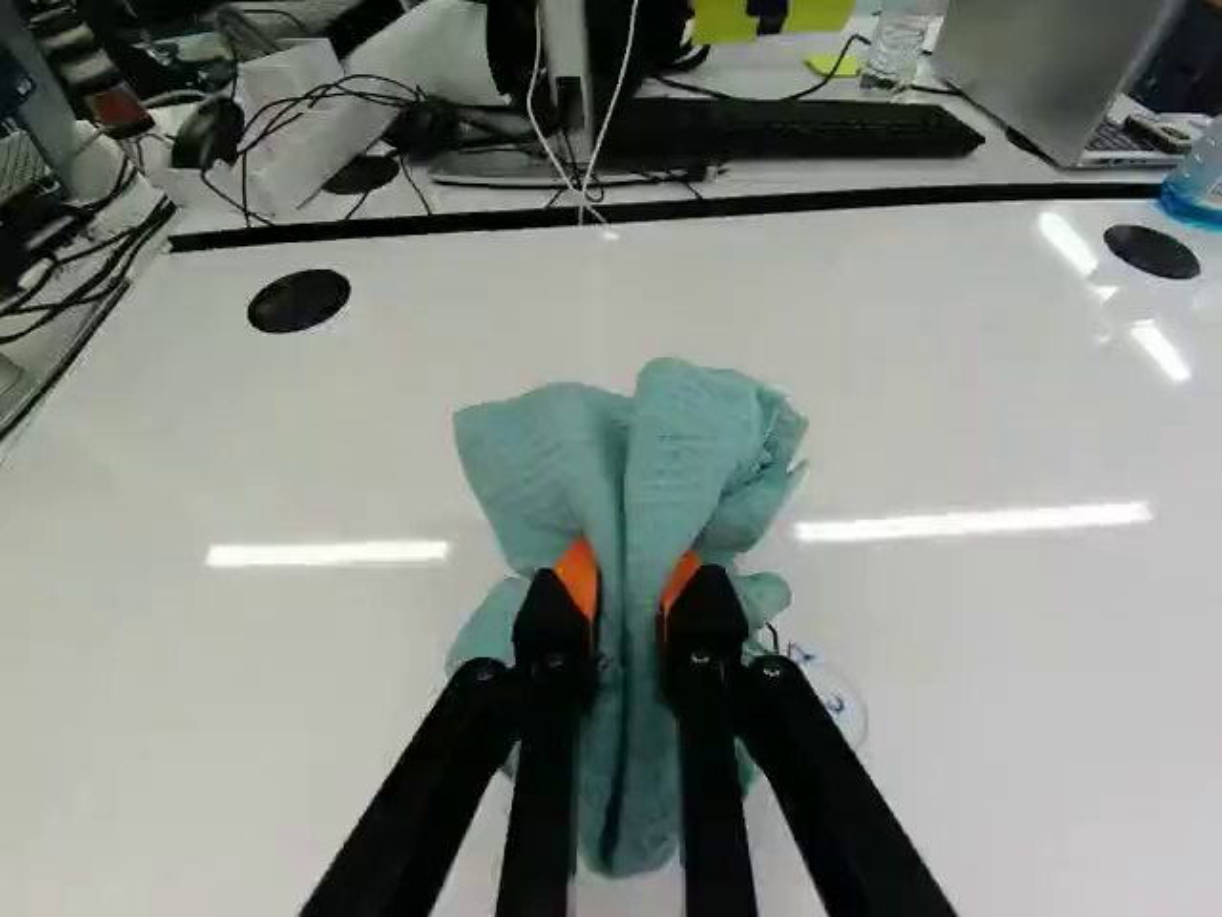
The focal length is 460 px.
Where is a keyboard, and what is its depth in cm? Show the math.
Location: (655, 132)
Edge pixels: (608, 130), (982, 137)
Apparent span = √((982 − 608)² + (137 − 130)²) = 374 px
Real span ≈ 41.6 cm
Depth = focal length × real span ÷ apparent span = 460 × 41.6 ÷ 374 = 51.2 cm
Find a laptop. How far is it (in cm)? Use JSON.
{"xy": [1045, 65], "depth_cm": 48.6}
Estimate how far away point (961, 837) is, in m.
0.202
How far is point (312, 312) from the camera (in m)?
0.401
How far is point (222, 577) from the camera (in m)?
0.270
